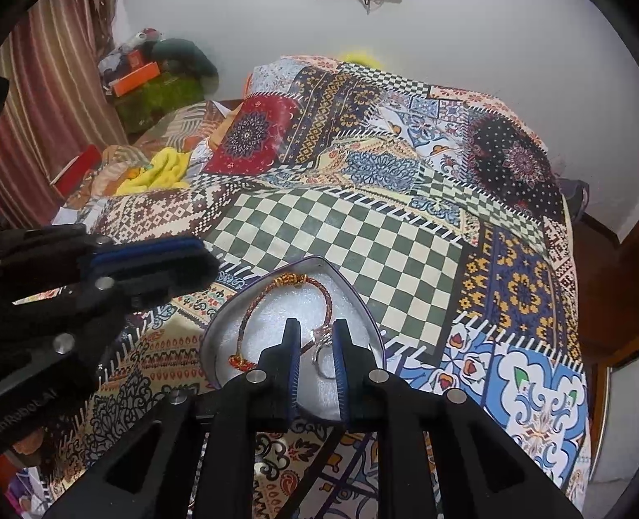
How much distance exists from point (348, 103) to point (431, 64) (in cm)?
87.5

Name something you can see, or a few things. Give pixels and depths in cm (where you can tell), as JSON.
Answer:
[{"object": "silver ring", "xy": [323, 357]}, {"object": "heart-shaped tray", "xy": [362, 310], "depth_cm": 14.5}, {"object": "patchwork bedspread", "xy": [362, 223], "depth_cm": 20.9}]

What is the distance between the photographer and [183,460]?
0.045 metres

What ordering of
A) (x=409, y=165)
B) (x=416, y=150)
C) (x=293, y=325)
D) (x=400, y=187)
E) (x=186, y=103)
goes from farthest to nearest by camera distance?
(x=186, y=103)
(x=416, y=150)
(x=409, y=165)
(x=400, y=187)
(x=293, y=325)

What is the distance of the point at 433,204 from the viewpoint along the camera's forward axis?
8.70 inches

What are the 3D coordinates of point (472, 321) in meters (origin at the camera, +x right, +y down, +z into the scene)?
(0.114, 0.046, 0.161)

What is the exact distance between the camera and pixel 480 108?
1.394 feet

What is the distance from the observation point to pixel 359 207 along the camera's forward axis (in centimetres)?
21.6

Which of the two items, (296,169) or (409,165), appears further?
(296,169)

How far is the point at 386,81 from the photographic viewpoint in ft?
1.708

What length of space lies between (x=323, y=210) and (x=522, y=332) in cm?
19.9

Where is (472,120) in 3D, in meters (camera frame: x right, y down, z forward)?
(0.342, -0.309, 0.431)

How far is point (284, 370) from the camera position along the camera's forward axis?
82mm

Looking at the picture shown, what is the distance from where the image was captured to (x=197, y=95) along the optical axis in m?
1.282

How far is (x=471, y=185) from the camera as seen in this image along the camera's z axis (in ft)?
1.214

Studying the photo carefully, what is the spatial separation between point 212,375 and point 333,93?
532 mm

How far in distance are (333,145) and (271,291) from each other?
0.349 metres

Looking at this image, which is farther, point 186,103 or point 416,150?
point 186,103
